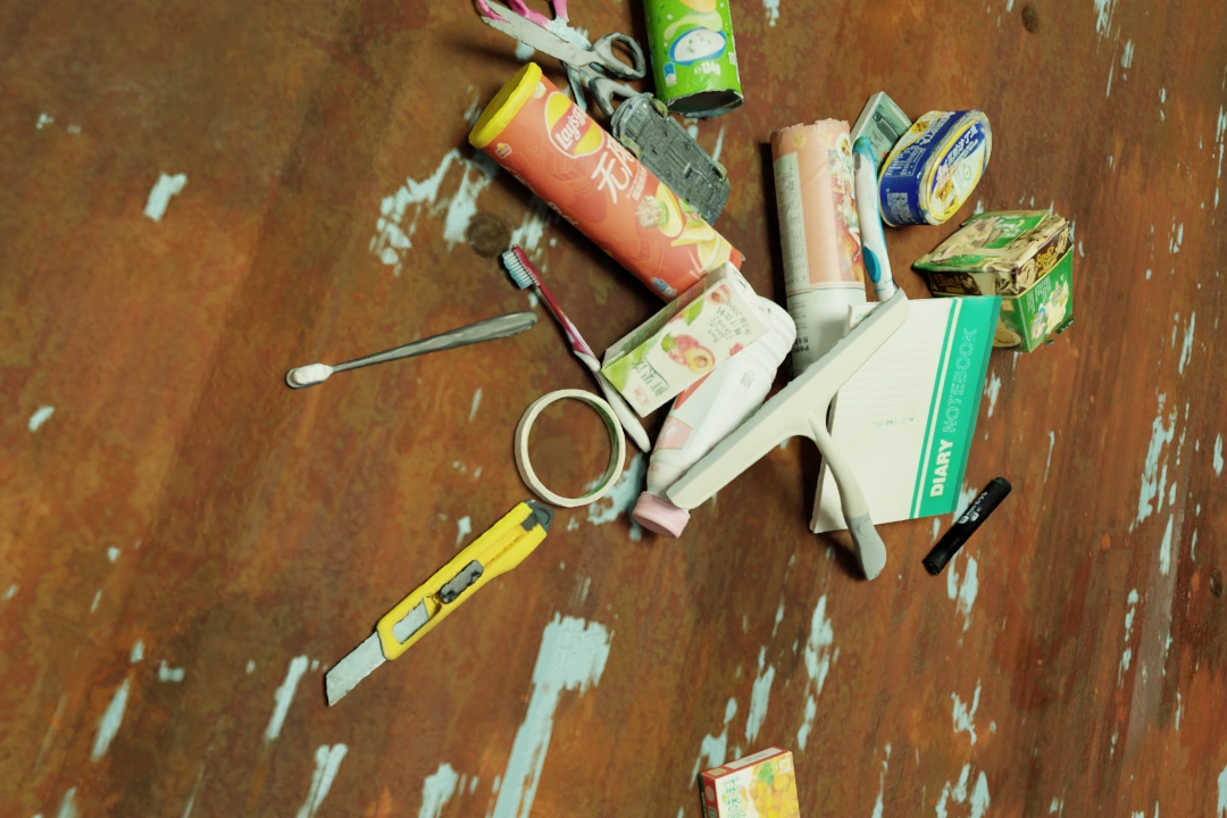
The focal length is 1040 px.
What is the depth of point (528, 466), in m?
0.759
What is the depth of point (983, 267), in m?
0.951
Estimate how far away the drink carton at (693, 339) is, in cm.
77.4
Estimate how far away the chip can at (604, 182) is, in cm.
76.9
